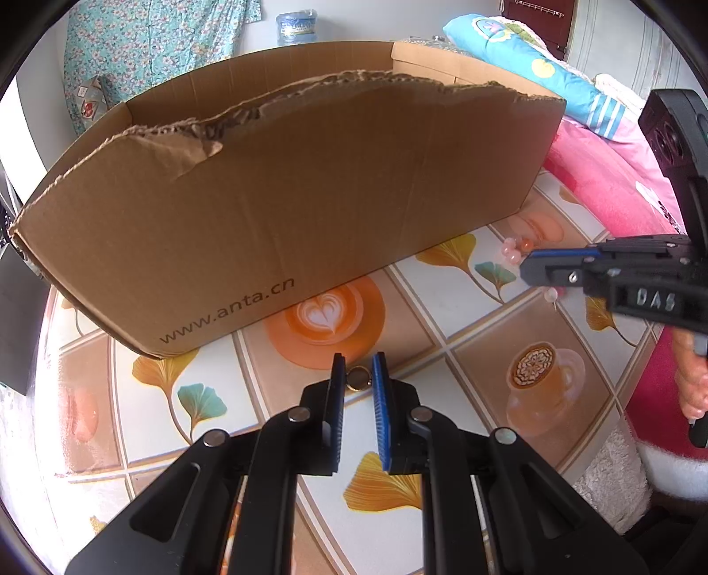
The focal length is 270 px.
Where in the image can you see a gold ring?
(357, 379)

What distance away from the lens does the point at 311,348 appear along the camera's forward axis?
0.446ft

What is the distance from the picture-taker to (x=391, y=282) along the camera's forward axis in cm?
15.9

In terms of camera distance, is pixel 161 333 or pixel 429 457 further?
pixel 161 333

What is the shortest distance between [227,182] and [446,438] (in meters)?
0.100

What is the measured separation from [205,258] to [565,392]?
198 millimetres

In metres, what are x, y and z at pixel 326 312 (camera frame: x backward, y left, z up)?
(-0.147, 0.015, -0.008)

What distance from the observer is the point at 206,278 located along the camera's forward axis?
0.099 metres

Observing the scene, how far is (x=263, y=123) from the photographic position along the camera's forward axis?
0.204ft

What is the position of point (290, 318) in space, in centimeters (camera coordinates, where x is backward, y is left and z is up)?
(-14.5, 3.5, -1.1)

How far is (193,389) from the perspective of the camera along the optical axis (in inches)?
4.72

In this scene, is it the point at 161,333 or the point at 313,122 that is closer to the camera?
the point at 313,122

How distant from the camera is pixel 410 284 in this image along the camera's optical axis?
0.159 meters

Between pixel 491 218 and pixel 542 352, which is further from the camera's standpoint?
pixel 491 218

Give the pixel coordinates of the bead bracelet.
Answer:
(513, 254)

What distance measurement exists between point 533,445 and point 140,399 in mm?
218

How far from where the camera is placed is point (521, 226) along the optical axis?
0.192 m

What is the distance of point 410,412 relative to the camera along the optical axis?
79 millimetres

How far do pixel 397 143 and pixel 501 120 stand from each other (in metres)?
0.066
